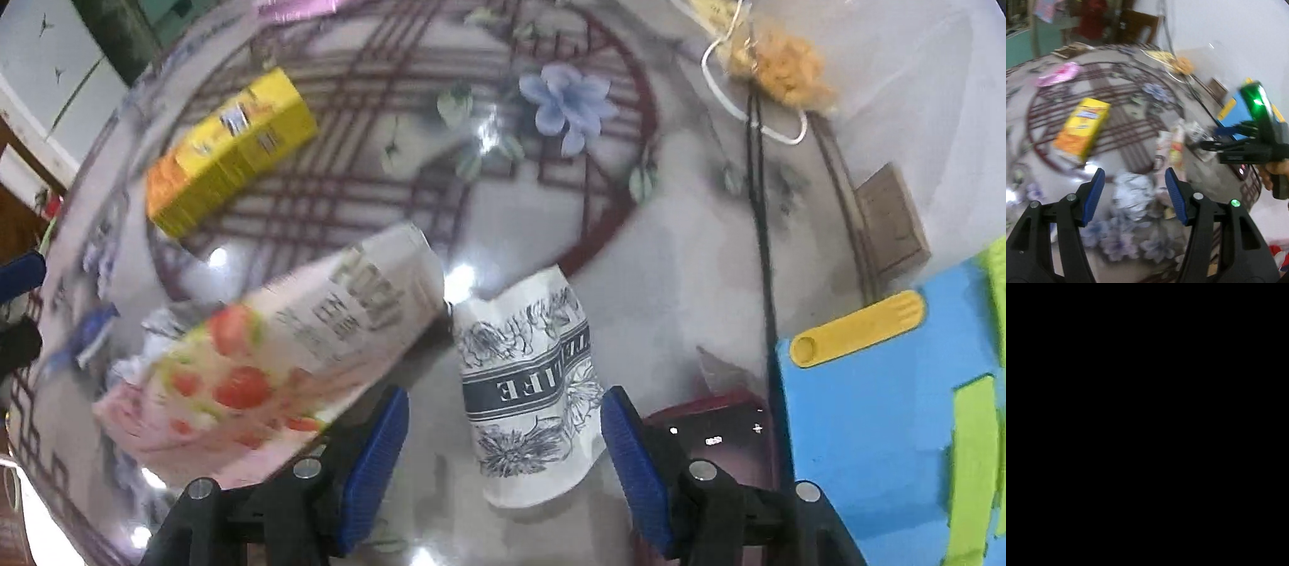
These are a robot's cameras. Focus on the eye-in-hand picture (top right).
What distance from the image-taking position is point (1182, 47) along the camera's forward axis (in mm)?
538

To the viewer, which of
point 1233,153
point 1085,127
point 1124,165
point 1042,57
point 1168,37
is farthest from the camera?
point 1168,37

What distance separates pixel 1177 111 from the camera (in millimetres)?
366

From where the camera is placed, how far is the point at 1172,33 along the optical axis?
538mm

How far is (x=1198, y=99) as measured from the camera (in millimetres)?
427

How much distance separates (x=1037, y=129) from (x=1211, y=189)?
414mm

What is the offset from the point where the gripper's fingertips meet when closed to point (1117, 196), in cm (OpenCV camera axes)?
(-3.1, 5.1, 5.0)

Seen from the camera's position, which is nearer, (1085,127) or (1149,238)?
(1149,238)

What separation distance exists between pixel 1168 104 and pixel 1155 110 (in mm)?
51

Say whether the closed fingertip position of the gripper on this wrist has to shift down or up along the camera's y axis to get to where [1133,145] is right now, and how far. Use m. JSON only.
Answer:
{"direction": "up", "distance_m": 0.023}

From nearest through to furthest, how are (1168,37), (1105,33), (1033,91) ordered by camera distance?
1. (1033,91)
2. (1168,37)
3. (1105,33)

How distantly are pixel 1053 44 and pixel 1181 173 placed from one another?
1.26 metres

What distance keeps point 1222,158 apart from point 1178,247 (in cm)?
17.6

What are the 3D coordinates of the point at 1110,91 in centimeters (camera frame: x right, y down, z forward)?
(-9.9, -13.7, 34.0)

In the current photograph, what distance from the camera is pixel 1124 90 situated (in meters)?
0.36

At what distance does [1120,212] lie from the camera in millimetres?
198

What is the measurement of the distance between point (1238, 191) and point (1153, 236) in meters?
0.25

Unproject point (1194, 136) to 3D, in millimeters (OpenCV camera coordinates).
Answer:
(102, -10, 276)

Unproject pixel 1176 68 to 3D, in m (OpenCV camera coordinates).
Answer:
(0.115, -0.276, 0.450)

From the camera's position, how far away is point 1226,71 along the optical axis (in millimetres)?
426

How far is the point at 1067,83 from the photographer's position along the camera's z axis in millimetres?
322

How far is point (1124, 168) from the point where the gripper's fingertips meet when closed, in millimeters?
116

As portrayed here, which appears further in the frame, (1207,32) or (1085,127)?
(1207,32)

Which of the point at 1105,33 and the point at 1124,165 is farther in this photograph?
the point at 1105,33

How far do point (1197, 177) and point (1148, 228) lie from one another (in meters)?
0.15

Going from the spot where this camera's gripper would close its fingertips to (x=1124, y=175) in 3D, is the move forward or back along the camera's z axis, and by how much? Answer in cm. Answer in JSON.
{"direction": "forward", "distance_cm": 6.1}

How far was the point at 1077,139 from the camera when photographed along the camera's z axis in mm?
206
